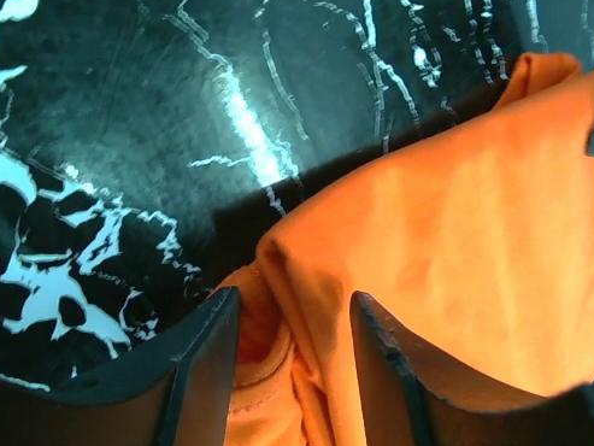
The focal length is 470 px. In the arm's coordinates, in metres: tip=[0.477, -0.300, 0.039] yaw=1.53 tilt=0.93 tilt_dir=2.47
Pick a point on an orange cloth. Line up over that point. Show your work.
Orange cloth: pixel (474, 230)
Spot straight below the gripper: (294, 301)
Error right in the picture ≈ 0.087 m
Error up in the picture ≈ 0.017 m
Picture right, in the arm's axes = (cos(yaw), sin(yaw)) = (cos(1.53), sin(1.53)) = (0.041, 0.999)
Picture up, in the arm's axes = (-sin(yaw), cos(yaw)) = (-0.999, 0.041)
Move = error right × picture right + error up × picture up = 0.087 × (0.041, 0.999) + 0.017 × (-0.999, 0.041) = (-0.013, 0.088) m
Target = tip + move = (0.477, -0.300) + (-0.013, 0.088) = (0.464, -0.212) m
Length of the move = √((-0.013)² + 0.088²) = 0.089 m
Lined up before the move (within 0.02 m)? 0.089 ≥ 0.02, so no
